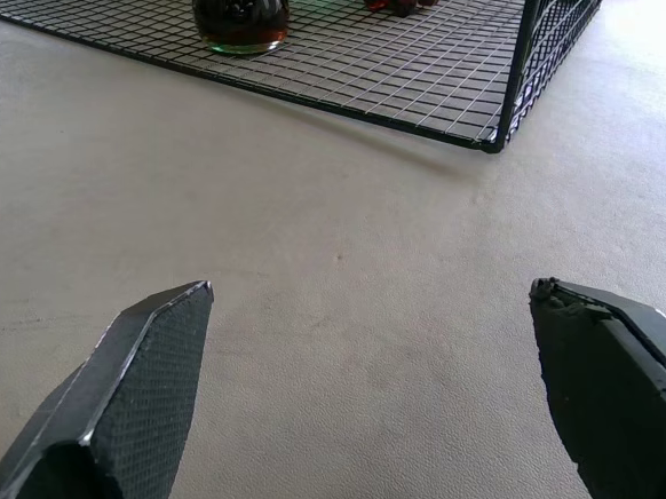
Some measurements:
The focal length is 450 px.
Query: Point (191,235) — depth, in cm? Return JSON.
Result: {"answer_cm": 16.0}
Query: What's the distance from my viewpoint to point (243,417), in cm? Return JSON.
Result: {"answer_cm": 11.2}
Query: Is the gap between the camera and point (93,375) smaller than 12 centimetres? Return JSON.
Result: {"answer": true}
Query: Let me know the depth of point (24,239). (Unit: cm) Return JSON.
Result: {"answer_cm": 15.8}
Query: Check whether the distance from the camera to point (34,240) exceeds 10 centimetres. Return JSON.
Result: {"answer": true}
